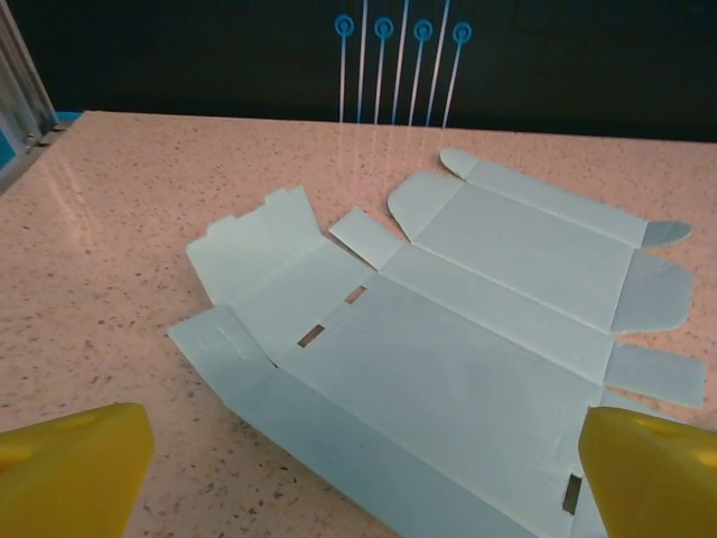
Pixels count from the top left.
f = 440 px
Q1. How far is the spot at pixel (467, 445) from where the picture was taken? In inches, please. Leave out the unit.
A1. 8.4

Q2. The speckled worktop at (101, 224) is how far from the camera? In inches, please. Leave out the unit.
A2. 12.4

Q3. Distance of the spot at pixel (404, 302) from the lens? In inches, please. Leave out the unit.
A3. 11.0

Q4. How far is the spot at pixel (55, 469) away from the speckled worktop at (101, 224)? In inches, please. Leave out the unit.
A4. 11.5

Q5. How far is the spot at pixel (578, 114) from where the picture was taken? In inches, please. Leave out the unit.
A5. 18.3

